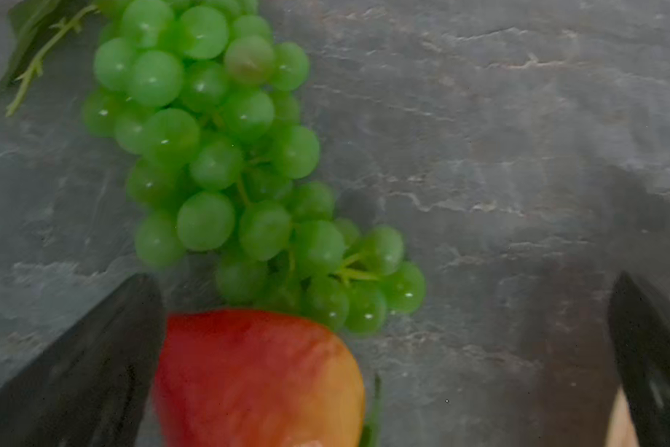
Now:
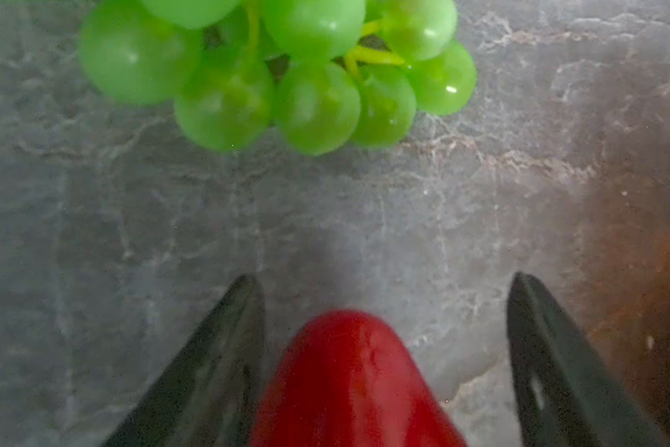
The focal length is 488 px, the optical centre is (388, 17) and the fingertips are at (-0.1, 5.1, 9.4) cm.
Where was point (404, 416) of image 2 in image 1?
out of view
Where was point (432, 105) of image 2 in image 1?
[397, 306]
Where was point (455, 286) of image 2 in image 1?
out of view
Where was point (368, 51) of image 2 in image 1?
[355, 272]
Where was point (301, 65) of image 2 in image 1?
[315, 281]
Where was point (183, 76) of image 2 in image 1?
[259, 287]
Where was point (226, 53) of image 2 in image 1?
[280, 275]
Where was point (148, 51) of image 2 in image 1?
[244, 274]
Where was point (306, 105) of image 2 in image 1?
[318, 304]
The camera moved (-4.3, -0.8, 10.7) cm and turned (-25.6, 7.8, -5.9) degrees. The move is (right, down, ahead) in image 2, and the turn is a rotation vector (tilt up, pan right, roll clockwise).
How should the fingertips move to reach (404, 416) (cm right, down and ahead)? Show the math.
In image 1: out of view, so can't triangulate
Depth by eye ≈ 8.7 cm
Right of the camera ≈ 0.3 cm
Down from the camera ≈ 6.6 cm
Offset = (right, down, depth) − fingertips = (0.3, 6.6, 8.7) − (-0.1, 5.1, 9.4) = (0.4, 1.5, -0.7) cm
Between the fingers? maybe
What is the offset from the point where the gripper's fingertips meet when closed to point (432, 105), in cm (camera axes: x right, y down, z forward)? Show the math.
In image 1: (397, 306)
Lens distortion: small
Corrected for the turn = (397, 306) rotated by (25.6, -7.8, 5.9) degrees = (317, 58)
Disparity in x = 317 − 432 = -115 px
Pixels from centre = 317 − 388 = -71 px
Depth = (focal length × move right − pixels from centre × move ahead) / disparity = (488 × (-4.3) − (-71) × 10.7) / (-115) = (-2098.4 − (-759.7)) / (-115) = -1338.7 / (-115) = 11.6 cm
Right of the camera = (x − centre x) × depth / focal length = (432 − 388) × 11.6 / 488 = 1.0 cm
Down from the camera = (y − centre y) × depth / focal length = (105 − 17) × 11.6 / 488 = 2.1 cm
Offset = (right, down, depth) − fingertips = (1.0, 2.1, 11.6) − (-0.1, 5.1, 9.4) = (1.1, -3.0, 2.2) cm
Between the fingers? no
